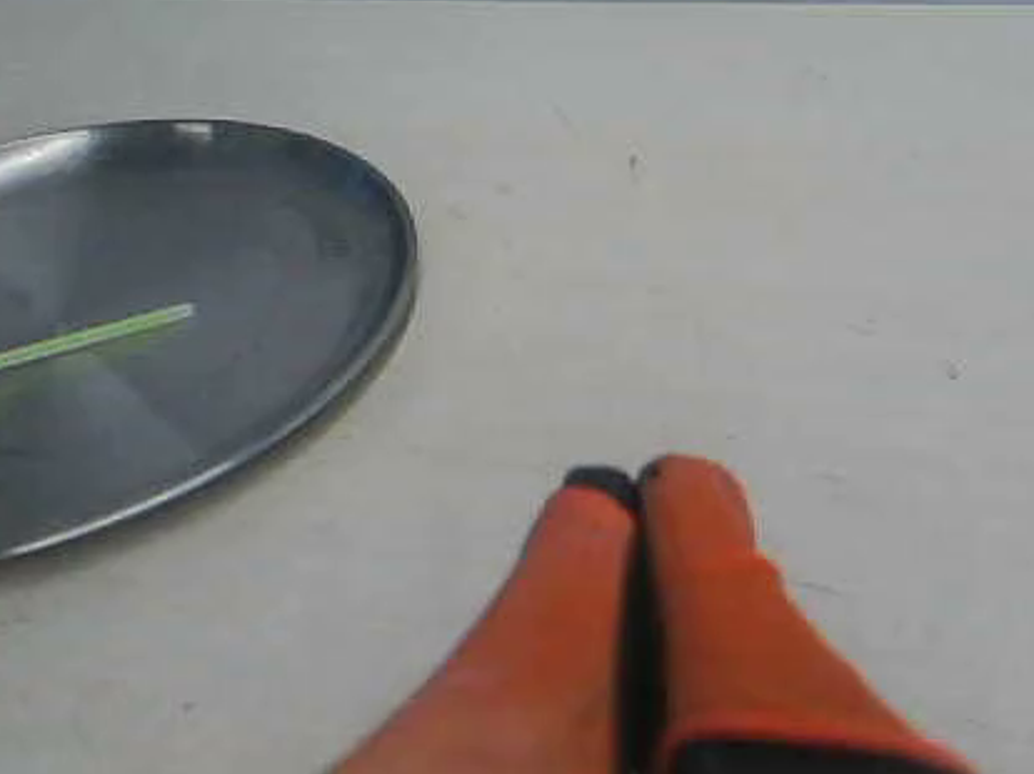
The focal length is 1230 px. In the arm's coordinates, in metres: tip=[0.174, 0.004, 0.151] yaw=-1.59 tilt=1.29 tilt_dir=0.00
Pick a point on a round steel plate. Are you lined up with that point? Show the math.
Round steel plate: at (16, 243)
Going straight down, the gripper lands: below the picture
Offset right in the picture ≈ -0.255 m
Offset up in the picture ≈ 0.312 m
Picture right, in the arm's axes = (cos(yaw), sin(yaw)) = (cos(-1.59), sin(-1.59)) = (-0.019, -1.000)
Picture up, in the arm's axes = (-sin(yaw), cos(yaw)) = (1.000, -0.019)
Move = offset right · picture right + offset up · picture up = -0.255 · (-0.019, -1.000) + 0.312 · (1.000, -0.019) = (0.317, 0.249) m
Goal = tip + move = (0.174, 0.004) + (0.317, 0.249) = (0.491, 0.253) m
Distance to move = √(0.317² + 0.249²) = 0.403 m
Lined up (within 0.02 m)? 0.403 ≥ 0.02, so no
